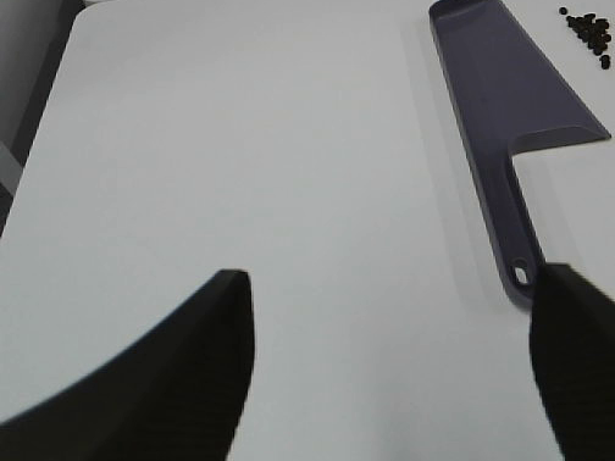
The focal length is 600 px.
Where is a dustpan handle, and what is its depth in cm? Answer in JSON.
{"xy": [519, 253], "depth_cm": 39.7}
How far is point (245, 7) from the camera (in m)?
0.599
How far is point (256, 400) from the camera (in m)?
0.351
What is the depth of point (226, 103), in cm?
51.4
